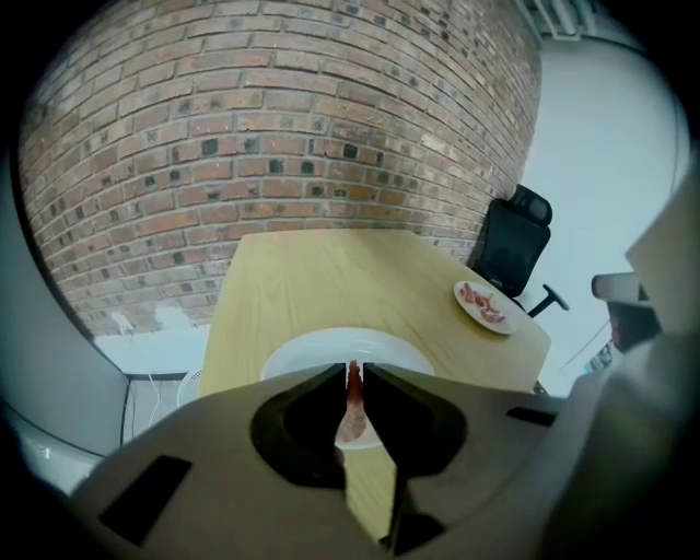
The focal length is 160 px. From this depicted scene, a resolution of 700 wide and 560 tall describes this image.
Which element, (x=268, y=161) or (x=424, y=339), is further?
(x=268, y=161)

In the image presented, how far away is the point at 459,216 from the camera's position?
29.66 inches

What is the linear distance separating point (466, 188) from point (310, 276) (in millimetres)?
862

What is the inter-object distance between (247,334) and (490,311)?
1.404 ft

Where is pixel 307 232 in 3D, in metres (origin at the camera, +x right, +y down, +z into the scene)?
(-0.138, -0.152, 0.488)

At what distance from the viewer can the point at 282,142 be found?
33.3 cm

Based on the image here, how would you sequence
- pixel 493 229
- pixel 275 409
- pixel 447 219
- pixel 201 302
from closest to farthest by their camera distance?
pixel 275 409 → pixel 201 302 → pixel 447 219 → pixel 493 229

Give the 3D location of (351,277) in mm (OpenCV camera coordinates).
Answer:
(-2, -9, 322)

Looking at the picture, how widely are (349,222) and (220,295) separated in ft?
1.476

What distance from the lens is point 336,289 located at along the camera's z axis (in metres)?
0.286

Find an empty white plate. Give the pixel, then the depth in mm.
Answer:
(292, 356), 167 mm

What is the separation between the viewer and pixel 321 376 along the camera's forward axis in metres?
0.086

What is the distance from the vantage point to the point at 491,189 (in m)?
0.731

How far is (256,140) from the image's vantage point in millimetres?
303

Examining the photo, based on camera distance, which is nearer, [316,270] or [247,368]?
[247,368]

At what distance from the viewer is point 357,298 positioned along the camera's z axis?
0.899 ft

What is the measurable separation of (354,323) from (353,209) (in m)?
0.429

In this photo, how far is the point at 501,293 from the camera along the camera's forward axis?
0.354 metres

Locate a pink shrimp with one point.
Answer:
(351, 407)
